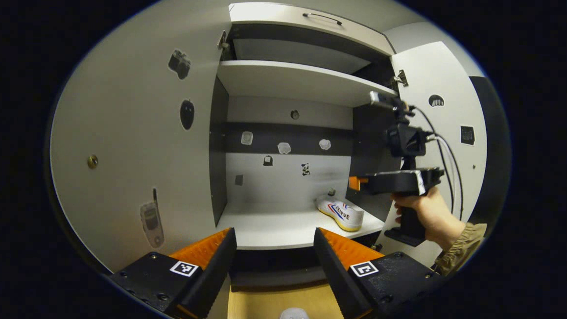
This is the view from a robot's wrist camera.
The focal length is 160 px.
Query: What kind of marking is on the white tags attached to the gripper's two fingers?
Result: The tags have a black-and-white square marker pattern on them.
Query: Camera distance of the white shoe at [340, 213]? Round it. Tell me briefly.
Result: Somewhere near 40 cm.
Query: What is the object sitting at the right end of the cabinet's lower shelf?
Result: It is a white shoe.
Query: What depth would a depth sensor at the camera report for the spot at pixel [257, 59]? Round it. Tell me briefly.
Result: Roughly 46 cm from the viewpoint.
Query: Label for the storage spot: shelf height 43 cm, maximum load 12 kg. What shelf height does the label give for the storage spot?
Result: The label gives a shelf height of 43 cm.
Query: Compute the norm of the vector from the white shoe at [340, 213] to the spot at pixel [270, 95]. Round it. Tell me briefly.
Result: Estimated: 48 cm.
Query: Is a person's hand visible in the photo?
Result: Yes, a person's hand is visible.
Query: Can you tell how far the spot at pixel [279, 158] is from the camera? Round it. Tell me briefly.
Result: Maybe 57 cm.
